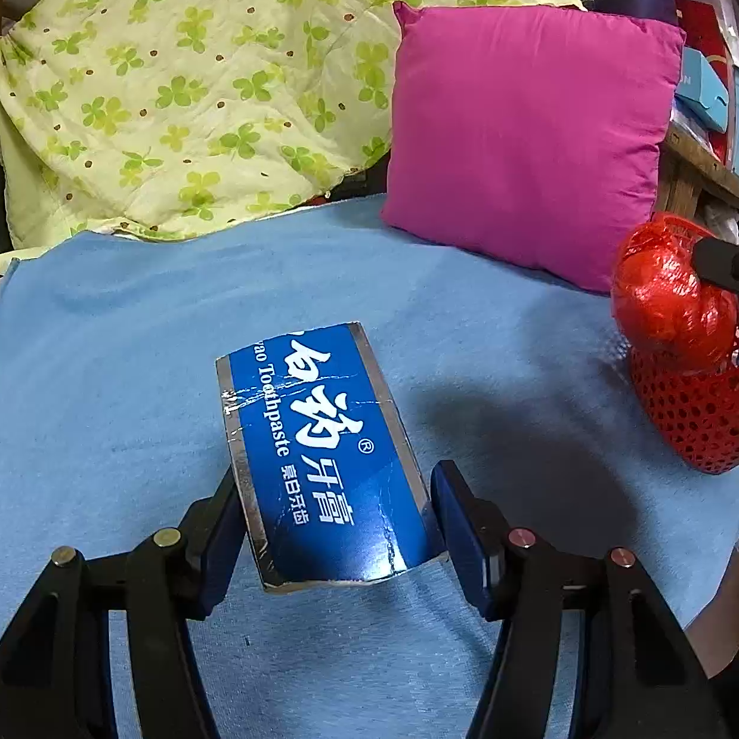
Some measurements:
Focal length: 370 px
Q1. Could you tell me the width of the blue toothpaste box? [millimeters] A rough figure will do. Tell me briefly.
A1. About 54mm.

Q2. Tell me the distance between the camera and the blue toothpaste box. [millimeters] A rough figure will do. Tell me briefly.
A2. Estimated at 102mm.

